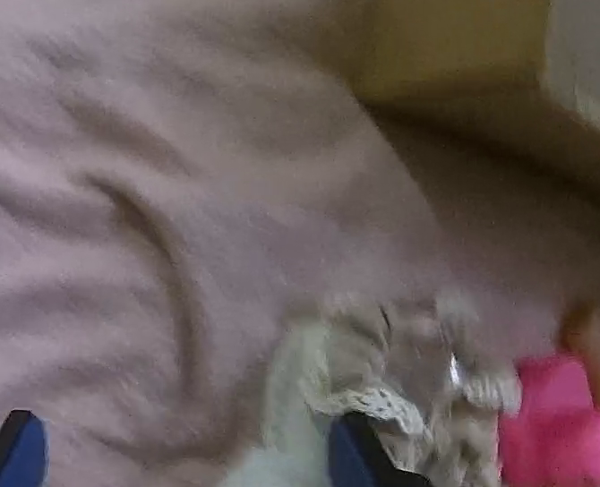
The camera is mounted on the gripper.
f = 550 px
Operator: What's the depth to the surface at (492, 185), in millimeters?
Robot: 184 millimeters
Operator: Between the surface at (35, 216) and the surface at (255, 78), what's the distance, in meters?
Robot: 0.076 meters
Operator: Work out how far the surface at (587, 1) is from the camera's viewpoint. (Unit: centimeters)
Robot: 20.4 centimeters
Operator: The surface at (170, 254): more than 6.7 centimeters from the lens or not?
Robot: Yes
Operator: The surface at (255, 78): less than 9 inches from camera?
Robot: Yes
